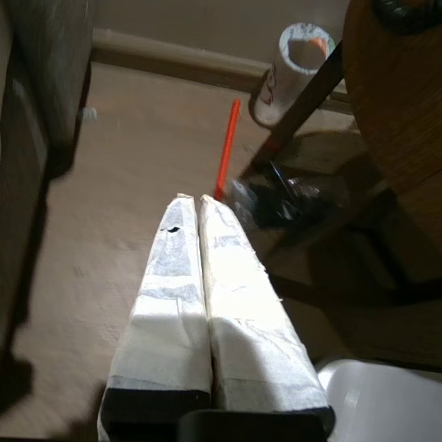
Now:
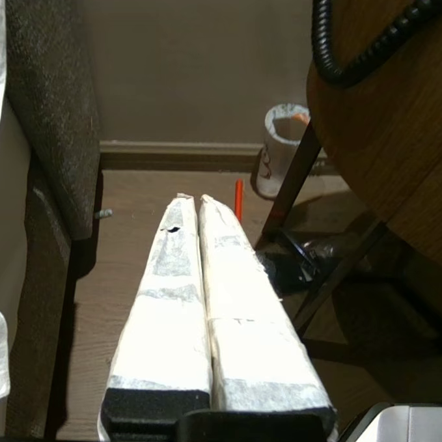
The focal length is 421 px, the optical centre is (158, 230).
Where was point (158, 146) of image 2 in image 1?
[157, 46]
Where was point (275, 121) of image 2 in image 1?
[290, 42]
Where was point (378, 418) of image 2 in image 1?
[334, 373]
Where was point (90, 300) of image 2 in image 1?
[63, 205]
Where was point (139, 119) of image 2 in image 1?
[141, 11]
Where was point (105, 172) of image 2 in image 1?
[93, 65]
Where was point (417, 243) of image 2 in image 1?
[424, 222]
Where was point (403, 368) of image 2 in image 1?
[357, 314]
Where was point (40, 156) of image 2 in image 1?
[24, 44]
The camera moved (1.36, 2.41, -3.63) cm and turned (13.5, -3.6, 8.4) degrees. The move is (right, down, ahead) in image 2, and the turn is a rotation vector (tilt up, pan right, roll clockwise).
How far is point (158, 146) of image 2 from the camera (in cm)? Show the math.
Match in image 1: (157, 46)
Lens distortion: small
With the camera's turn undone = (157, 46) rotated by (-13.5, 3.6, -8.4) degrees = (165, 155)
Parallax in y = 155 - 146 = 9 px, too small to triangulate
Estimated depth: about 91.1 cm
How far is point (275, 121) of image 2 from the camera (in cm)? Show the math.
Match in image 1: (290, 42)
Lens distortion: small
With the camera's turn undone = (290, 42) rotated by (-13.5, 3.6, -8.4) degrees = (288, 131)
Parallax in x = 288 - 275 = 13 px
Pixels from centre = 288 - 158 = 130 px
Depth = (focal length * move right - pixels from centre * move ahead) / parallax = (421 * 1.36 - 130 * (-3.63)) / 13 = (572.56 - (-471.9)) / 13 = 1044.46 / 13 = 80.3 cm
